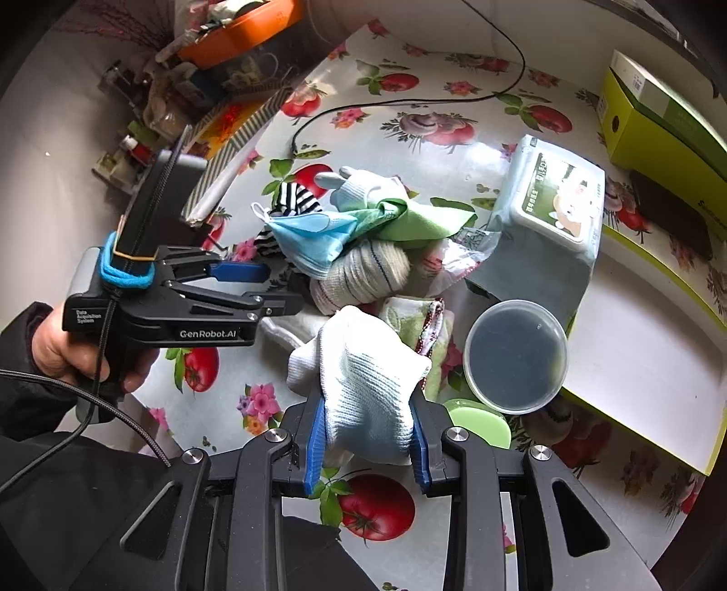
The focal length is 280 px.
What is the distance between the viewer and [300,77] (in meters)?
0.45

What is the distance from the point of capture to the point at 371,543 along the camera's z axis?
0.600ft

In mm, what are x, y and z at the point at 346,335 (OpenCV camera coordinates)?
(-7, 11, 117)

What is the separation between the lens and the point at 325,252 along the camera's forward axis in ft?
0.68

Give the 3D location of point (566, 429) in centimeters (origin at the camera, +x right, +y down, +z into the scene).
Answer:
(16.7, 9.9, 16.9)

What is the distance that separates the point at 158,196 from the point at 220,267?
0.12 metres

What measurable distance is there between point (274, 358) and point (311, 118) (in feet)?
1.17

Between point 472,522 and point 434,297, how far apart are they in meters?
0.17

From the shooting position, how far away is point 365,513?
0.19 metres

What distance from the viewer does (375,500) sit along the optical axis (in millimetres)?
196

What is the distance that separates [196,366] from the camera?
0.945 feet

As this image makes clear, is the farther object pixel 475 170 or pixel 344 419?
pixel 475 170

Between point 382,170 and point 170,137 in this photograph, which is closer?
point 382,170

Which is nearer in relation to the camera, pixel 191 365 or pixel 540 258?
pixel 540 258

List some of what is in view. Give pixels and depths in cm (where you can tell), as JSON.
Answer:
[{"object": "white tray", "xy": [645, 364]}, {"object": "round lidded container", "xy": [518, 354], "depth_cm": 15.0}, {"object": "beige rolled sock", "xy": [364, 273], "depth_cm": 21.1}, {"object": "green lid", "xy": [477, 423], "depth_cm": 14.4}, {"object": "white knit sock", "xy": [368, 377], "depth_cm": 10.2}, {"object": "yellow-green box", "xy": [658, 118]}]

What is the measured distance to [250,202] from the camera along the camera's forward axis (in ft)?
1.11

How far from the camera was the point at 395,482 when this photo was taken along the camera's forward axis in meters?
0.20

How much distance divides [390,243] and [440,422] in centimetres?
15.2
